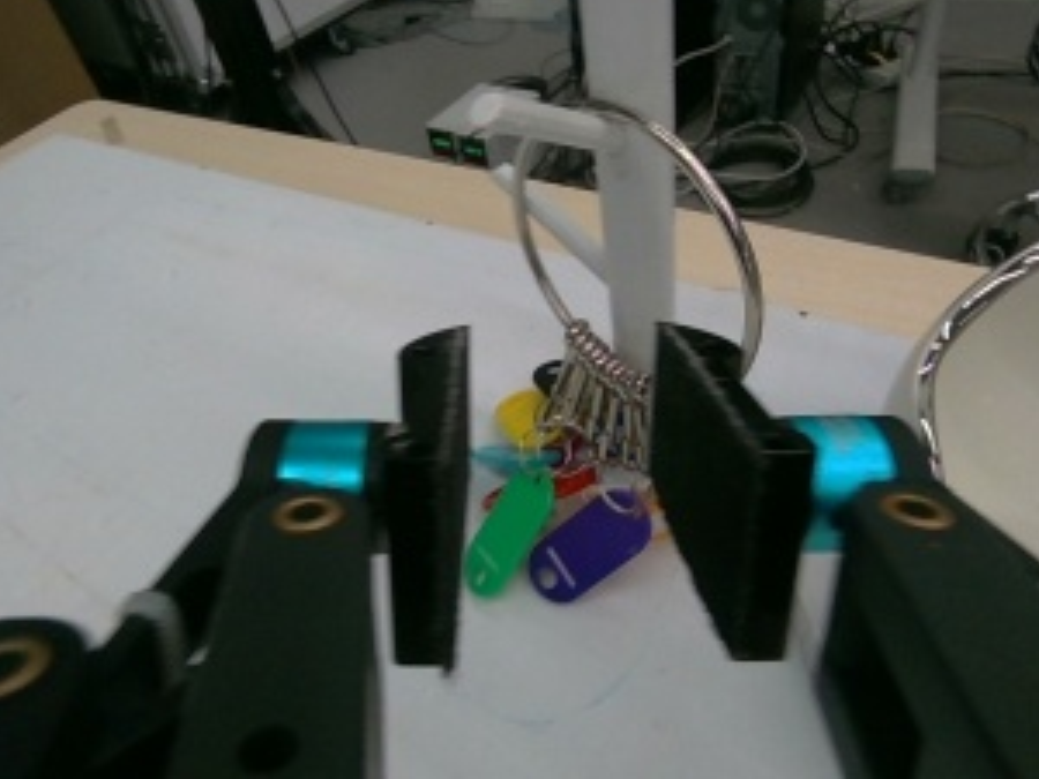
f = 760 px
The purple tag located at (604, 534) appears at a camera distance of 23.9 cm.
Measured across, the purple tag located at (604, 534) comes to 2.0 cm.
